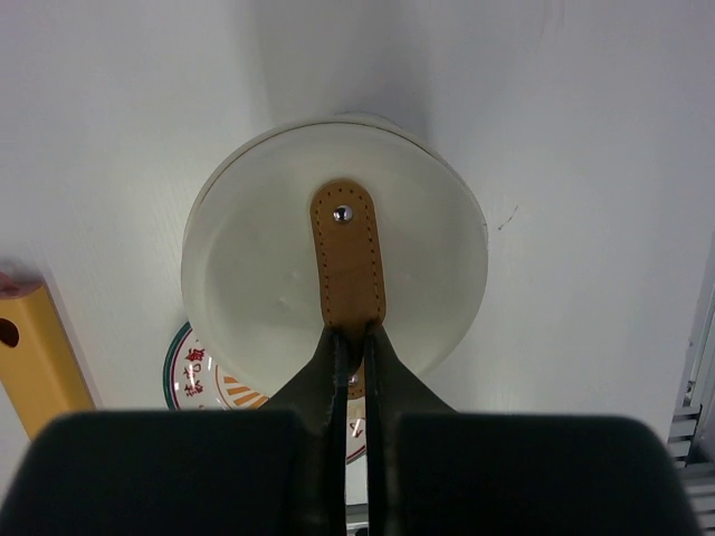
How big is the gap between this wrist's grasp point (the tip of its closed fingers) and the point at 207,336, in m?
0.05

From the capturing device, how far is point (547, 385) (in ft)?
1.34

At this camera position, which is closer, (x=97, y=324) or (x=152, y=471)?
(x=152, y=471)

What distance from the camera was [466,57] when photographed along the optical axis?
295mm

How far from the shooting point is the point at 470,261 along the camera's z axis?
151mm

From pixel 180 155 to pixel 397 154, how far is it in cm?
23.5

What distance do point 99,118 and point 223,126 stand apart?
8.6 centimetres

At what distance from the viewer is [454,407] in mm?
417

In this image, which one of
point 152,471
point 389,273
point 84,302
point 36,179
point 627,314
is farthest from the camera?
point 627,314

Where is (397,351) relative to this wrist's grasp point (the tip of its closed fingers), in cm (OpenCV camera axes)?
(1.4, 0.8, 0.6)

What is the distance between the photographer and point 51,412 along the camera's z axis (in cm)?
36.9

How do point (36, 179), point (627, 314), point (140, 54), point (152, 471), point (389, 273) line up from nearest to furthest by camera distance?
point (152, 471) < point (389, 273) < point (140, 54) < point (36, 179) < point (627, 314)

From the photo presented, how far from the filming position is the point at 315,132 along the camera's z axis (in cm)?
13.0

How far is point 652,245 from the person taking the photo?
0.36 m

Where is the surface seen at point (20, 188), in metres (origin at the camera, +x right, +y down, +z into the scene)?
(-0.251, -0.062, 0.318)

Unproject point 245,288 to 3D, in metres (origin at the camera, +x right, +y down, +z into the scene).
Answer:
(-0.039, 0.005, 0.145)

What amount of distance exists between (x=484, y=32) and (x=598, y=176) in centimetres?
13.8

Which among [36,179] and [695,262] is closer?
[36,179]

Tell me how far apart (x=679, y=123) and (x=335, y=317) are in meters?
0.33

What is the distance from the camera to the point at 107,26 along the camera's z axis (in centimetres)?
28.0

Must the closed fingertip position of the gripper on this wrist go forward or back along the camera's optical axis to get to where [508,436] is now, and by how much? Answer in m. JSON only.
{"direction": "back", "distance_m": 0.117}

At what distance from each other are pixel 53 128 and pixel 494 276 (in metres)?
0.35

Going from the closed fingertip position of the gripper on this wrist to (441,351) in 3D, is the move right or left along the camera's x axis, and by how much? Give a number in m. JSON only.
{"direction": "right", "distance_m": 0.031}

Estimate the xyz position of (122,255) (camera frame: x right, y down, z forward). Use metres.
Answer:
(-0.189, -0.014, 0.342)

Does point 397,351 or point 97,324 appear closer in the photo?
point 397,351

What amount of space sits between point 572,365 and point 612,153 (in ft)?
0.63

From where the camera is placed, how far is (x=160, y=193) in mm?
324
